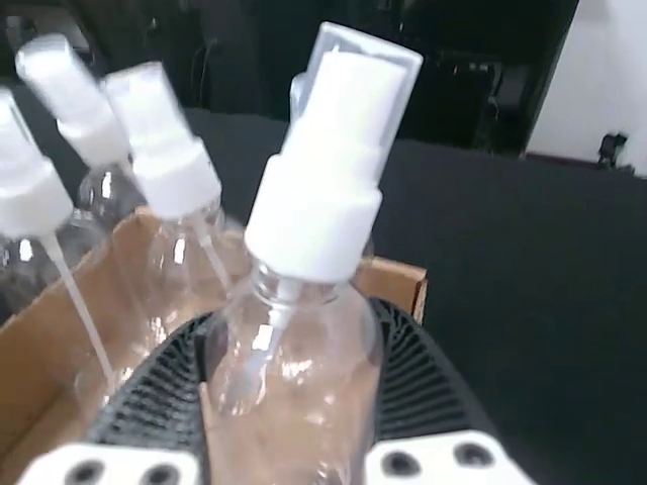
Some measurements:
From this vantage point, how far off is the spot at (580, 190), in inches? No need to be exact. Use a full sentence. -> Looking through the camera, the spot at (580, 190) is about 12in away.
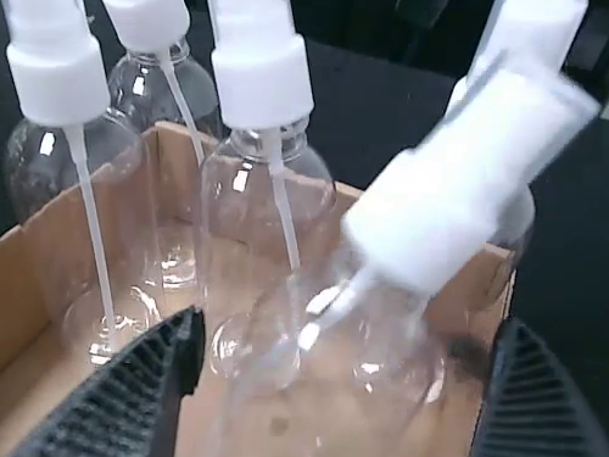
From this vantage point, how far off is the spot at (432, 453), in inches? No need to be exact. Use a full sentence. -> Looking through the camera, the spot at (432, 453) is about 7in away.
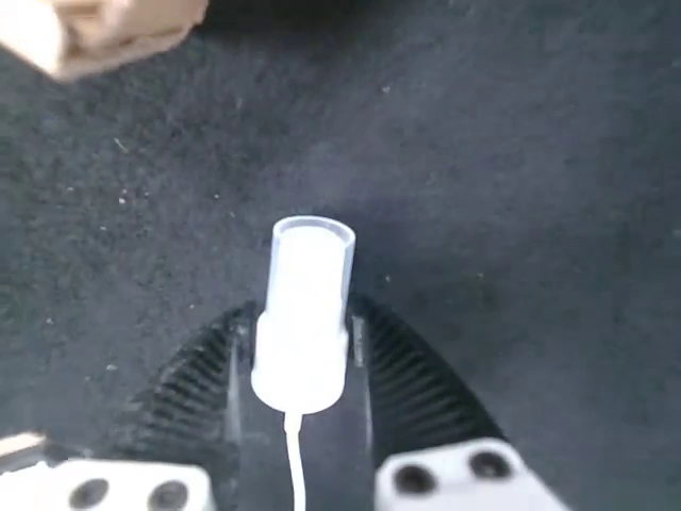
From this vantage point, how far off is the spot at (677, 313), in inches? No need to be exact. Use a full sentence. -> Looking through the camera, the spot at (677, 313) is about 5in away.
